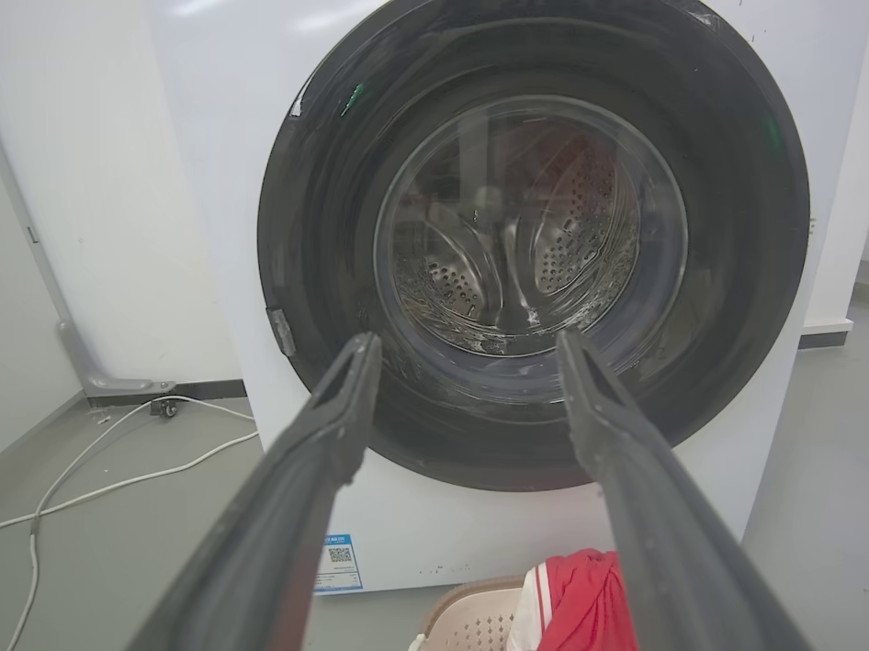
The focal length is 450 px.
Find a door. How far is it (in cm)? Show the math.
Location: (749, 230)
Edge pixels: (257, 246), (806, 246)
Size in pixels = 806 − 257 = 549 px
Actual size ≈ 48.6 cm
Distance from the camera = focal length × actual size / size in pixels = 450 × 48.6 / 549 = 39.8 cm
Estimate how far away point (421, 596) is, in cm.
62.9
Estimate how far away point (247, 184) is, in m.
0.392
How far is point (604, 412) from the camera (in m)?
0.070
